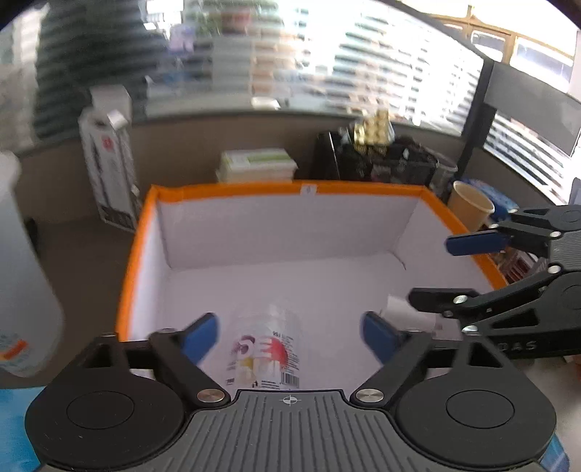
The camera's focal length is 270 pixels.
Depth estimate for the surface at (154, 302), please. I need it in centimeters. 20.1 centimeters
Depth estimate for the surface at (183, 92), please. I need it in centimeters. 27.9 centimeters
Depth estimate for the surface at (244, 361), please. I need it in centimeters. 16.8 centimeters
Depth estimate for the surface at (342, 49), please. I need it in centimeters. 30.3 centimeters
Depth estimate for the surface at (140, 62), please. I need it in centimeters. 22.8 centimeters
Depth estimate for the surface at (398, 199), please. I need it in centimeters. 28.1 centimeters
